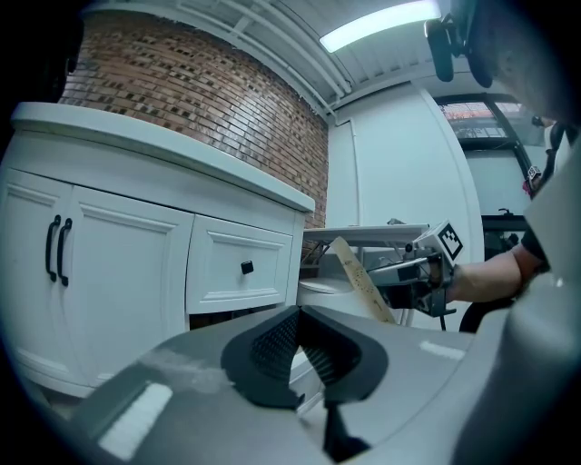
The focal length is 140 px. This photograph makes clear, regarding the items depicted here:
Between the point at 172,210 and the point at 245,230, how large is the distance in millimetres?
173

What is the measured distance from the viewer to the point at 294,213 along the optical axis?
46.3cm

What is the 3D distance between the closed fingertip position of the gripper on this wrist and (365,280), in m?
0.128

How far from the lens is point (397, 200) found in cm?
96.9

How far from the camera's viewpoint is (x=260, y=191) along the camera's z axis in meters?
0.356

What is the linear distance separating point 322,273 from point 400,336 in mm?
1226

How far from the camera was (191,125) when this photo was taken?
0.558m

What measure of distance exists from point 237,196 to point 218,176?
67 millimetres

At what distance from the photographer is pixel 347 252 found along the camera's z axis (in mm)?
203

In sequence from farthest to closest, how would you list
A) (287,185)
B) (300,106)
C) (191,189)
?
(300,106), (287,185), (191,189)

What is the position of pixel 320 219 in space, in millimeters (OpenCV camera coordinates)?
(290, -150, 1356)

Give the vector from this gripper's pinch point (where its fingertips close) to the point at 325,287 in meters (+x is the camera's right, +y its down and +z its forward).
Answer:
(0.175, 0.239, 0.603)

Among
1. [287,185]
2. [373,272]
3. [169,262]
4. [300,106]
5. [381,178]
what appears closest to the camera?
[373,272]

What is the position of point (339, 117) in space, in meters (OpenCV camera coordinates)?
(0.643, -1.599, 1.489)

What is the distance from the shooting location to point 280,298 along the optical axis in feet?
1.360

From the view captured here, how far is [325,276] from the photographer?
3.876ft

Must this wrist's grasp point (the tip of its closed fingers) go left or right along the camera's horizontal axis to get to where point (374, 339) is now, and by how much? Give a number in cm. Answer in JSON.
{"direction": "right", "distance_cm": 3.0}

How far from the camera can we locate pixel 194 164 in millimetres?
235

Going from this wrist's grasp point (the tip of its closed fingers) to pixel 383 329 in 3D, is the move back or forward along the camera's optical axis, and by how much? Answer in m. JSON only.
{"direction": "back", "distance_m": 0.054}

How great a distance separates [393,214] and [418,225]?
66.9cm

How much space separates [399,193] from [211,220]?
1321mm

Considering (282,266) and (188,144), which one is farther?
(282,266)

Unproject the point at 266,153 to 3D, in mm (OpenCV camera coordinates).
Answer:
(-189, -595, 921)

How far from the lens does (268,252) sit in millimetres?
389

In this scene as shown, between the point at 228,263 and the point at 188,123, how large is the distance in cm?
86.4

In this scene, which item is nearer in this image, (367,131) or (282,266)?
(282,266)

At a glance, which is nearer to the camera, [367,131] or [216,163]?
[216,163]
